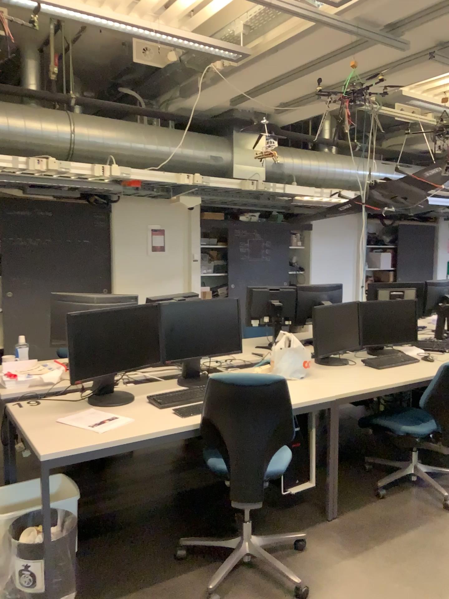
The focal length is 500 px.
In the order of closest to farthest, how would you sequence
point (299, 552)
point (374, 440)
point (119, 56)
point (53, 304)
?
1. point (299, 552)
2. point (53, 304)
3. point (374, 440)
4. point (119, 56)

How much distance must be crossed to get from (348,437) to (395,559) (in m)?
1.59

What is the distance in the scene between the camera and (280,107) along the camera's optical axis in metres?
4.47

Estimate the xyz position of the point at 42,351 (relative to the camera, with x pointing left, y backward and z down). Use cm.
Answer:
(134, -365, 39)

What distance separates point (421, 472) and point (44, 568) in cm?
234

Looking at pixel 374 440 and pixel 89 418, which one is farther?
pixel 374 440

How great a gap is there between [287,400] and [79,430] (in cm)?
94

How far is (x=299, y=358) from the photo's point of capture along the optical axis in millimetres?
3279

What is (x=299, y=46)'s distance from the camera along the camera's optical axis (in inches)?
128

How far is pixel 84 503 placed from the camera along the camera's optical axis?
2.99 meters

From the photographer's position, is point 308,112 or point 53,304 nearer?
point 53,304

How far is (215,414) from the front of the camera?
7.28 ft

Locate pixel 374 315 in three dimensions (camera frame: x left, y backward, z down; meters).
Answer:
(-1.16, -3.89, 0.14)

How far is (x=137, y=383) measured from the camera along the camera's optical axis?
2.91 metres

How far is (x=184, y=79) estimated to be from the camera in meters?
4.08

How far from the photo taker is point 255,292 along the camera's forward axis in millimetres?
4293

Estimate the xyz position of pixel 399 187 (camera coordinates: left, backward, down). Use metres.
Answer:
(-1.56, -4.45, -0.98)

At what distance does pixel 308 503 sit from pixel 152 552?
102 cm

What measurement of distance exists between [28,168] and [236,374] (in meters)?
2.75

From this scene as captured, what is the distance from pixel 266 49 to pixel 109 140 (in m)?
1.47

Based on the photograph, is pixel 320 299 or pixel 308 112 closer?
pixel 320 299

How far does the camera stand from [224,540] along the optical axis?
250 centimetres

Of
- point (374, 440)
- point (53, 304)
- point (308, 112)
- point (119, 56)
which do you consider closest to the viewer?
point (53, 304)
